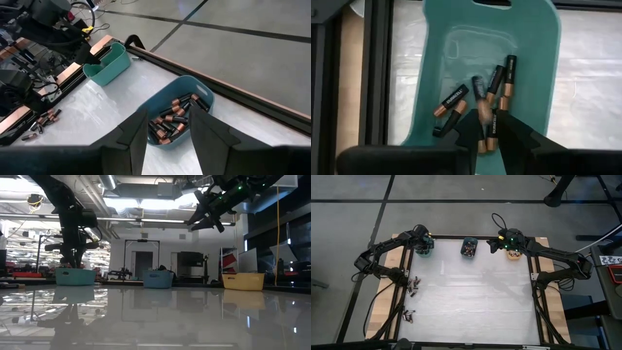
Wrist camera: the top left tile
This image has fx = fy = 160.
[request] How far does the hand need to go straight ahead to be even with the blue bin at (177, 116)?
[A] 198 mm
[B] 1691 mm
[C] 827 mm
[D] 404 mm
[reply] [A] 198 mm
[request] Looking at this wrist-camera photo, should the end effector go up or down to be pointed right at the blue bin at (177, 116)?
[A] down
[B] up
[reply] [A] down
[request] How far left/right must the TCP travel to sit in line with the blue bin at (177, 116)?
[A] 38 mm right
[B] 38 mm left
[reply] [A] 38 mm right
